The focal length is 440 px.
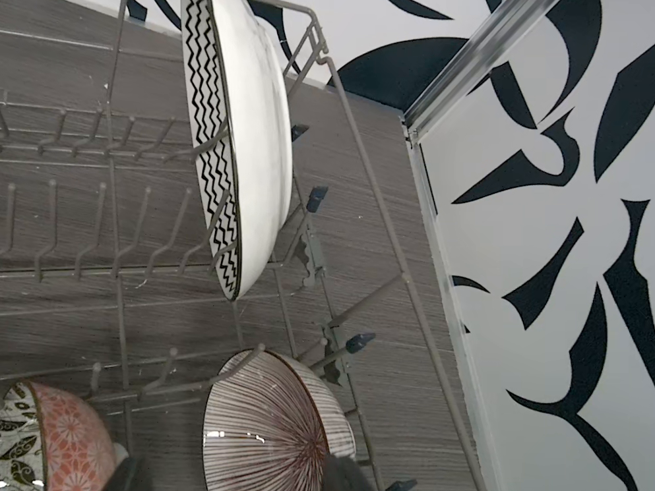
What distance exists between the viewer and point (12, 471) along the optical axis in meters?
0.237

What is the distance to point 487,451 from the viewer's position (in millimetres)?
528

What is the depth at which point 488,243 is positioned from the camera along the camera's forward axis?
0.582 metres

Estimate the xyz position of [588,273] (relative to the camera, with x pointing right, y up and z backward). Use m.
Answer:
(0.241, -0.024, -0.477)

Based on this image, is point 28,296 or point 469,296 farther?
point 469,296

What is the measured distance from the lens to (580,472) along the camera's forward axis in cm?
45.6

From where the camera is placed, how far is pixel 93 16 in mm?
453

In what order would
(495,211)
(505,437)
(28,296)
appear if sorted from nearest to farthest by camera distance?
(28,296) → (505,437) → (495,211)

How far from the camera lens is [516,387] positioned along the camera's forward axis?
0.521 metres

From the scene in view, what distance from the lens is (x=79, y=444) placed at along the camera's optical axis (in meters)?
0.188

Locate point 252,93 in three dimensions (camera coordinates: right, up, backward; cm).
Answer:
(-3.7, 6.7, -20.4)

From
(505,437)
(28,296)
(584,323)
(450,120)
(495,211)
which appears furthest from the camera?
(450,120)

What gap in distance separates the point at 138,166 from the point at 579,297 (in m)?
0.440

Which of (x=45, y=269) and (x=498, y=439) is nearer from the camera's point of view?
(x=45, y=269)

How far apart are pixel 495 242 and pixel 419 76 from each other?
24.5 centimetres

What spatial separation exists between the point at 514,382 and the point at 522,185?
20.4cm

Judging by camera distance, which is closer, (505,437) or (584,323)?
(584,323)

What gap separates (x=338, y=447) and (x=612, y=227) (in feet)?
1.190

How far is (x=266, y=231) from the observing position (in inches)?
9.08

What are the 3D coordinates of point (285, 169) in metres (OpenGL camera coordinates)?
(-0.024, 0.038, -0.236)

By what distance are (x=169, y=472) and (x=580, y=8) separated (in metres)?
0.590

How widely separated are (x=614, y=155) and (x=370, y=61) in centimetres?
30.1

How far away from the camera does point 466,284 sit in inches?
23.66
